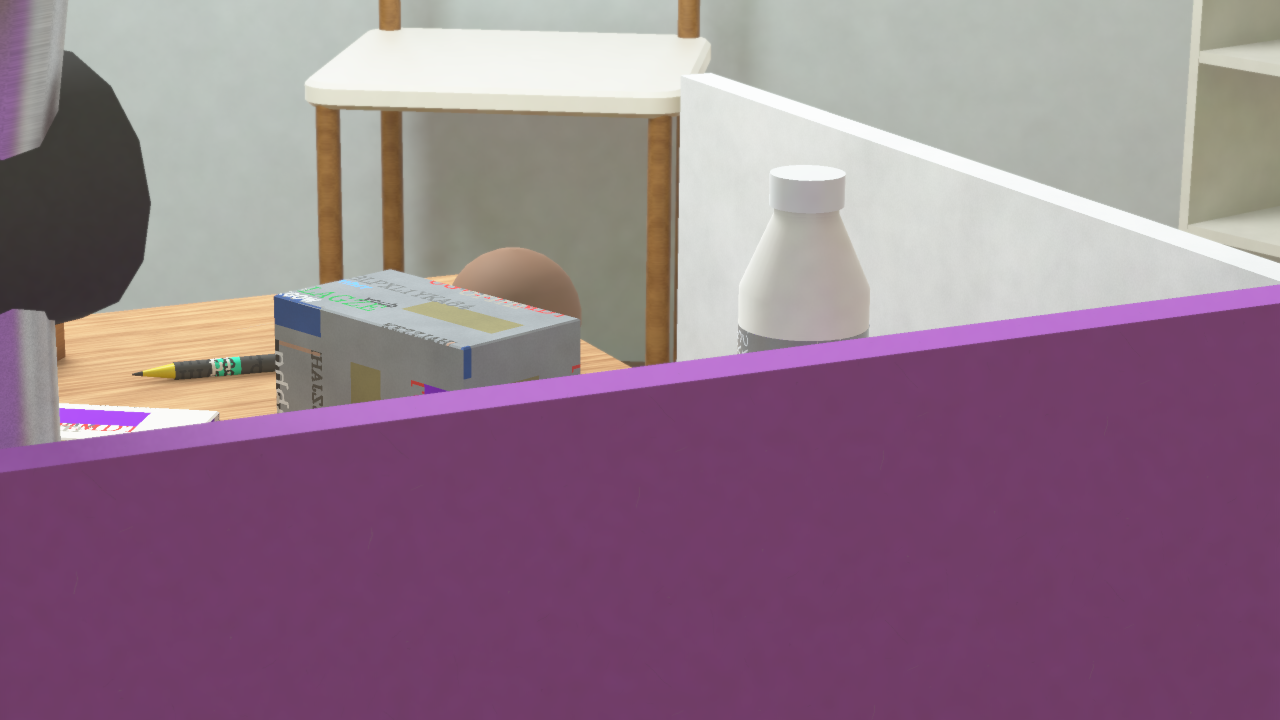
What is the Euclidean distance between the spot at pixel (463,340) and the spot at pixel (1144,102), in feet? Just the number.
Answer:
8.2
Could you check which is nearer to the camera, the spot at pixel (550,280) or the spot at pixel (265,213)?
Answer:
spot at pixel (550,280)
quick check: the spot at pixel (283,377) or the spot at pixel (1144,102) closer to cam?
Answer:
spot at pixel (283,377)
